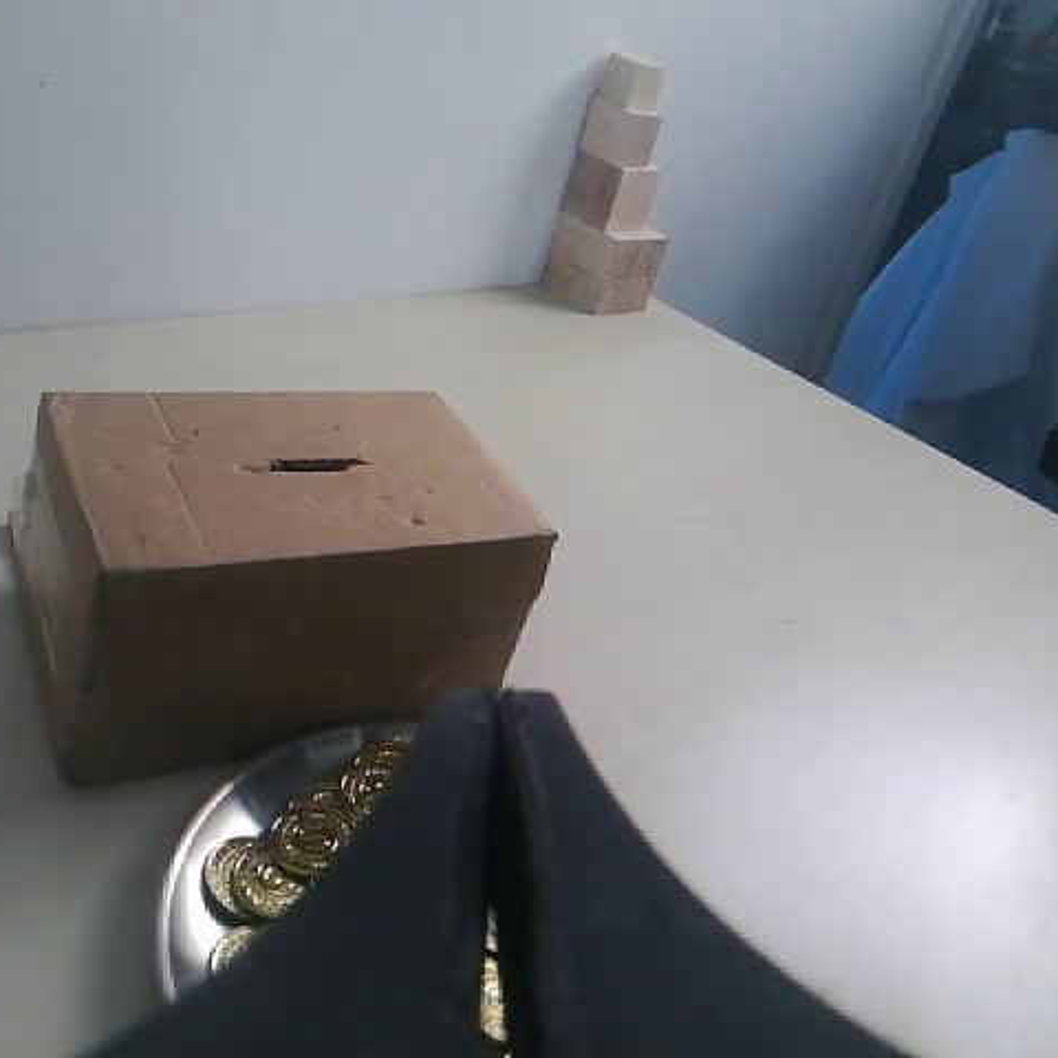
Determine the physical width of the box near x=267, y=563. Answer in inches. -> 6.1
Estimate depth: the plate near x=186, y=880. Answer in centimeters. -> 38.5
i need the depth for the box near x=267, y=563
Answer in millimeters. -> 404
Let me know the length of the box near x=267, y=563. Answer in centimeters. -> 22.1
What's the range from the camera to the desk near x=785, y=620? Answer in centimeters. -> 65.3
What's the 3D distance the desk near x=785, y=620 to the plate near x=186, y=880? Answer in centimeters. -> 39.4
